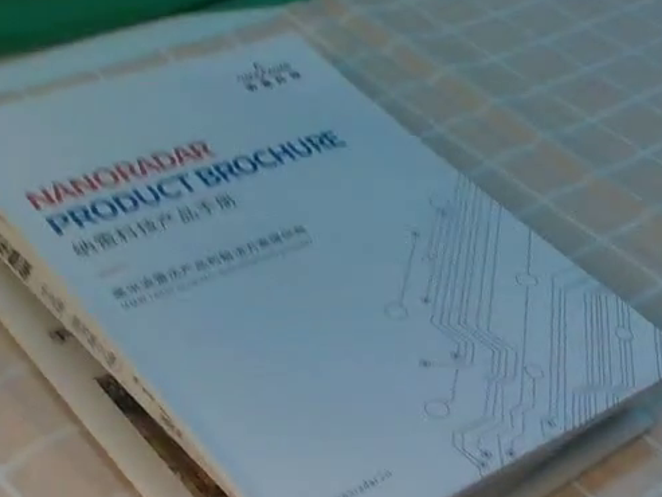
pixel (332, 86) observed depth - 62.0 centimetres
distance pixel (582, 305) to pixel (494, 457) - 10.5 centimetres
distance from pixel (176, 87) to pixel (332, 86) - 8.2 centimetres
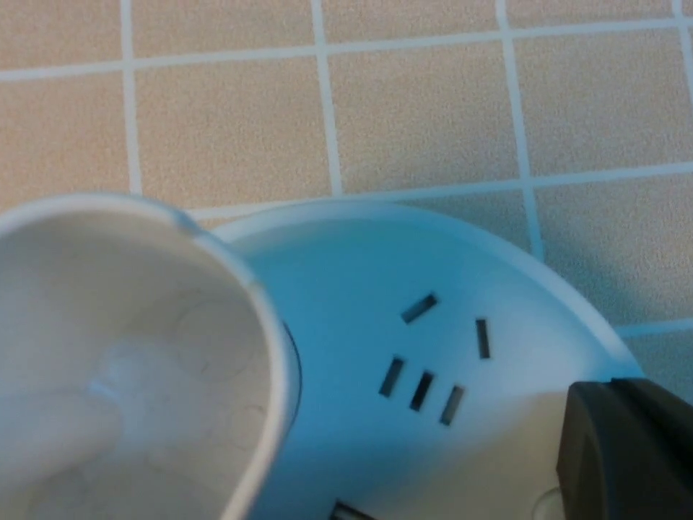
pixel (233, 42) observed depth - 16.8 centimetres
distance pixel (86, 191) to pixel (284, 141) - 4.9 centimetres
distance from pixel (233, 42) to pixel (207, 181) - 3.7 centimetres
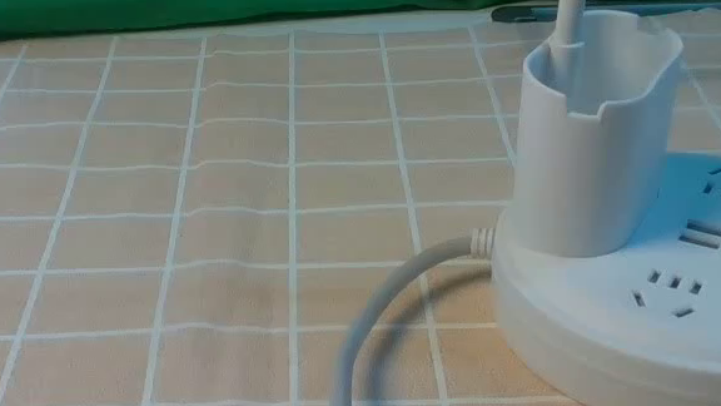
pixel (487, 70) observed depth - 54.1 centimetres
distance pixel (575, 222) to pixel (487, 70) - 21.0 centimetres
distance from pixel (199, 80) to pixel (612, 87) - 23.3 centimetres
